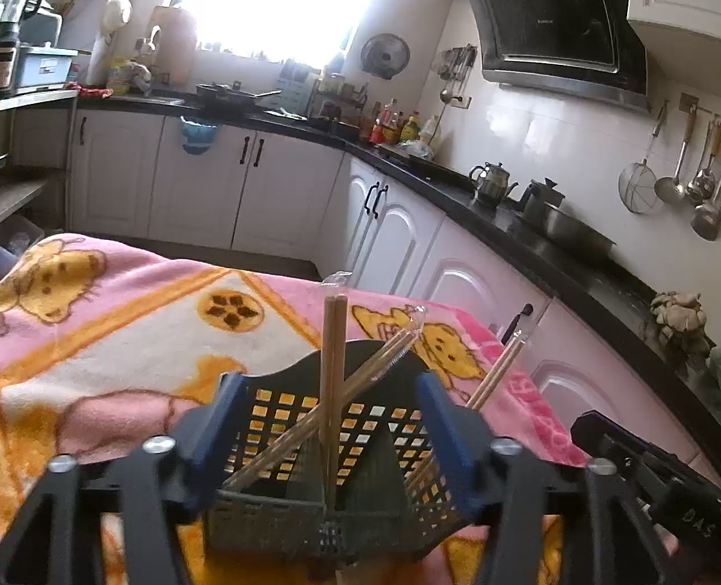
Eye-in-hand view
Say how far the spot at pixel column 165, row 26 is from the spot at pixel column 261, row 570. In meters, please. 2.179 meters
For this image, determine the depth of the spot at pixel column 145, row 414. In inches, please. 9.9 inches
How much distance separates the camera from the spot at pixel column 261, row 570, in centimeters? 18.2 centimeters
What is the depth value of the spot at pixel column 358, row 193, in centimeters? 137.3 centimeters
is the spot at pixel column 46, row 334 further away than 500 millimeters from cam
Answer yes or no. no
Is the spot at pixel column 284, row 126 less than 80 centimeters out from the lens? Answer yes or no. no
